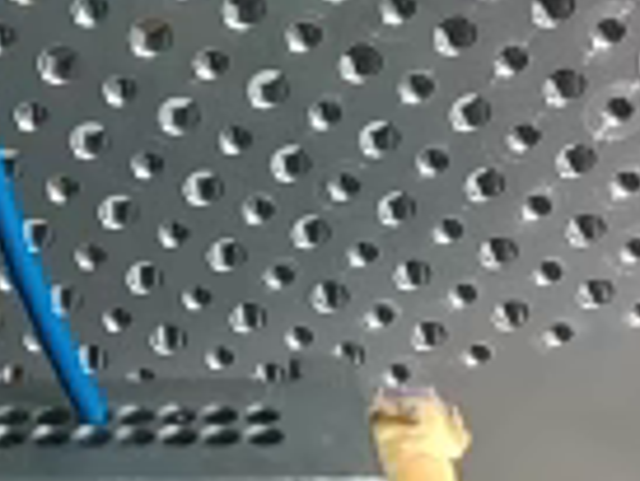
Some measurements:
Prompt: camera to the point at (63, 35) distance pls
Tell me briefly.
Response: The distance from the camera to the point at (63, 35) is 28.3 centimeters.

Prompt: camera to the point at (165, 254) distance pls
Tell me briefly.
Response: The distance from the camera to the point at (165, 254) is 32.1 centimeters.

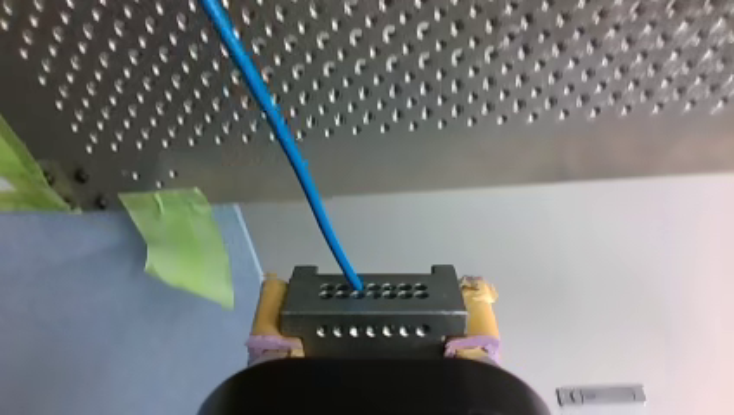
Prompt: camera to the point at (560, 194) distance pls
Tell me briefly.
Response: The distance from the camera to the point at (560, 194) is 41.1 centimeters.

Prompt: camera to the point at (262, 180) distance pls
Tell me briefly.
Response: The distance from the camera to the point at (262, 180) is 40.5 centimeters.

